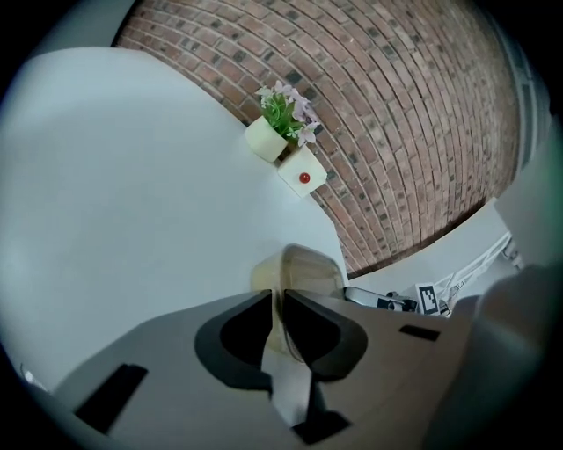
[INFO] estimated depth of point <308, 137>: 11.2 inches
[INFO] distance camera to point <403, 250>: 28.0 inches
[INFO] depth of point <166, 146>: 5.3 inches
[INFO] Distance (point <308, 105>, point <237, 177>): 14.2 inches
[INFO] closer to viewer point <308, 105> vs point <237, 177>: point <237, 177>
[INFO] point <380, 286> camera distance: 27.0 inches
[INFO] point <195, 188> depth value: 5.8 inches
